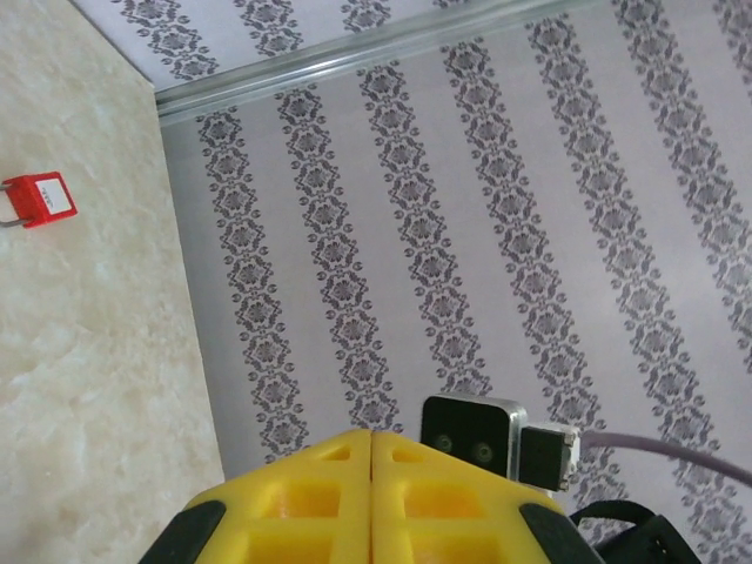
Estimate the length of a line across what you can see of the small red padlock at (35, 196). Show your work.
Actual span ≈ 4.0 cm
Endpoints: (33, 175), (39, 225)
Span in the image = √((39 - 33)² + (225 - 175)²) = 50 px
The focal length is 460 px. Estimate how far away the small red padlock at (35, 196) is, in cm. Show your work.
Distance from the camera = focal length × actual span / span in the image = 460 × 4.0 / 50 = 36.8 cm
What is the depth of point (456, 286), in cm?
66.9
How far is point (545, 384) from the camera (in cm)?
64.1
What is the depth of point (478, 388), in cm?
64.8
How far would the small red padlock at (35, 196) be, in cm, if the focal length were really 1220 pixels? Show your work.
Distance from the camera = focal length × actual span / span in the image = 1220 × 4.0 / 50 = 97.6 cm
